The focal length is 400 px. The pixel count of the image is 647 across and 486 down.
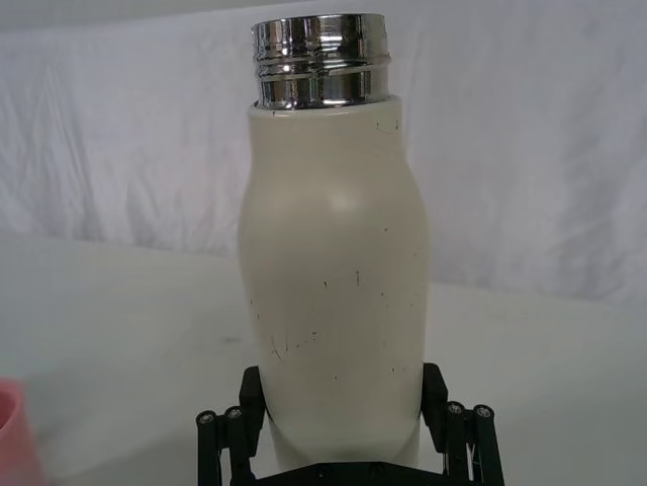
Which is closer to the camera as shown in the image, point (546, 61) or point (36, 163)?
point (546, 61)

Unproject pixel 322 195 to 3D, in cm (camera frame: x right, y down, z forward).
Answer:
(-0.1, -1.5, 11.0)

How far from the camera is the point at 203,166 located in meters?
0.573

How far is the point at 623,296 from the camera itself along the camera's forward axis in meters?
0.466

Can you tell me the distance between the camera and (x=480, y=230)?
485 millimetres

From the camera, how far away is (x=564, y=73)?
0.399 m

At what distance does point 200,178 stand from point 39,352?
0.994ft

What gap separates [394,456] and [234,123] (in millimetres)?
479

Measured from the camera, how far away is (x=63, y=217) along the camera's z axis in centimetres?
70.5

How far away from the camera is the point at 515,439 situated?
0.870 ft

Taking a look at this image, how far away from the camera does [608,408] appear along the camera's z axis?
0.937 ft

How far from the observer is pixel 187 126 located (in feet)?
1.826

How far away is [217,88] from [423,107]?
0.267m

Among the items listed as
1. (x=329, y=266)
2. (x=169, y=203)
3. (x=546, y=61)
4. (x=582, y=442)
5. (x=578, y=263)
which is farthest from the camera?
(x=169, y=203)

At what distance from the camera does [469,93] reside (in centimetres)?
43.2

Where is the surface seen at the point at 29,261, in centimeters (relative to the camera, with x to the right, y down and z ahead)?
(-43.0, 1.8, 57.1)

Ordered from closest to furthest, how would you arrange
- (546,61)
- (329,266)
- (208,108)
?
(329,266) → (546,61) → (208,108)

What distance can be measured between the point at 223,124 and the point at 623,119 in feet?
1.516

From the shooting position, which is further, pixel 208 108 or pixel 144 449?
pixel 208 108

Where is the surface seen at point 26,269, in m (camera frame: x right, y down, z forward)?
(-0.416, 0.028, 0.546)

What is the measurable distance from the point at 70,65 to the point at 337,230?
25.98 inches

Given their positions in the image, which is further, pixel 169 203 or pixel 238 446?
pixel 169 203

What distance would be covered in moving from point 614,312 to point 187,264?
499mm
